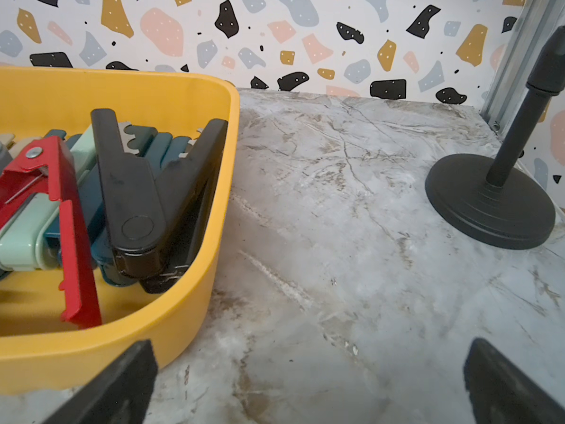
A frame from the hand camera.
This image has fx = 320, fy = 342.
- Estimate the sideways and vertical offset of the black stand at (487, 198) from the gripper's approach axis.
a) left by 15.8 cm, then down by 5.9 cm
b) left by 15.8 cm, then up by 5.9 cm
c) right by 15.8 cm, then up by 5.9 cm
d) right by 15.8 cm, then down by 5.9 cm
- d)
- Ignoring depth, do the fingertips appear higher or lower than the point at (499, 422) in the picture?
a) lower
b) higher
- b)
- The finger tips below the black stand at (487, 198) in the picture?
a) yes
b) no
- a)
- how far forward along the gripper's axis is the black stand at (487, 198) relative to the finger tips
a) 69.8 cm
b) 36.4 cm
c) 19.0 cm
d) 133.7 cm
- c)
